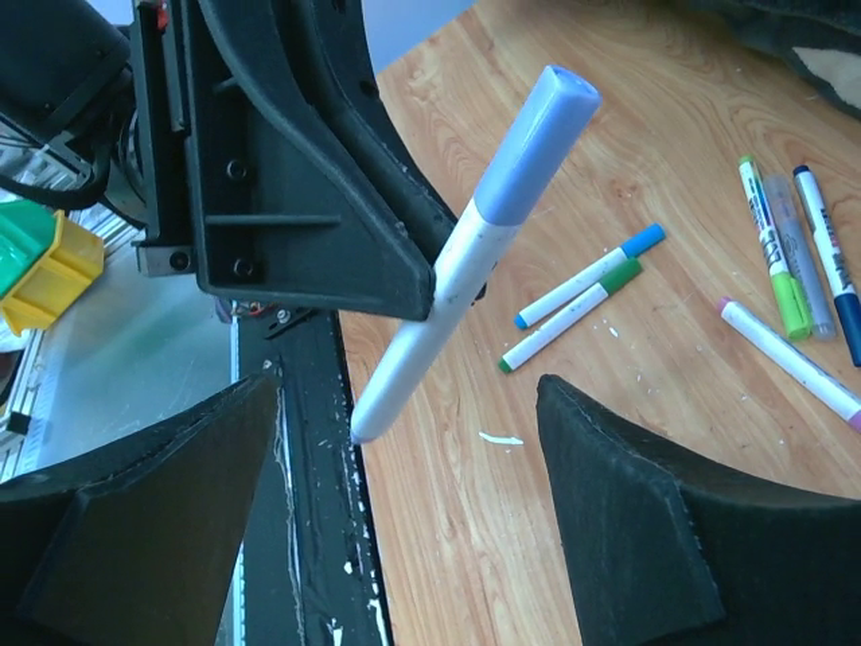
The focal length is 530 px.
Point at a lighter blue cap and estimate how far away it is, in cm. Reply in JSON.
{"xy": [560, 106], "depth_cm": 9.3}
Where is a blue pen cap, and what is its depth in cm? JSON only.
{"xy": [653, 234], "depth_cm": 37.0}
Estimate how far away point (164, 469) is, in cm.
8.7
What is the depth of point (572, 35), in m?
0.536
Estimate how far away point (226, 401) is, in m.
0.117
